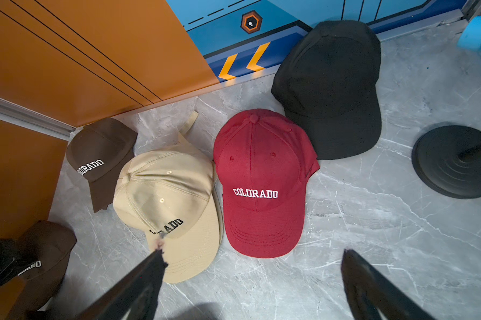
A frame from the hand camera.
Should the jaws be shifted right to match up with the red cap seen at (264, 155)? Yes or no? Yes
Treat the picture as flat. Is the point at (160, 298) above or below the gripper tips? The point at (160, 298) appears below the gripper tips in the picture.
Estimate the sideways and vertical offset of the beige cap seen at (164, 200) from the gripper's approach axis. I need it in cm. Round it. You'd move 17 cm left and 13 cm down.
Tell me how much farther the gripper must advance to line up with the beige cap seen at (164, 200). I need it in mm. Around 204 mm forward.
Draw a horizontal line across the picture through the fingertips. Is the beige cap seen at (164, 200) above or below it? In the picture, the beige cap seen at (164, 200) is above the fingertips.
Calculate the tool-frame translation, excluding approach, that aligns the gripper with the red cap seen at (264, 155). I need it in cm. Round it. Move 2 cm right and 4 cm down.
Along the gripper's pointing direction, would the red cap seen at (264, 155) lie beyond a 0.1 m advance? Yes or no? Yes
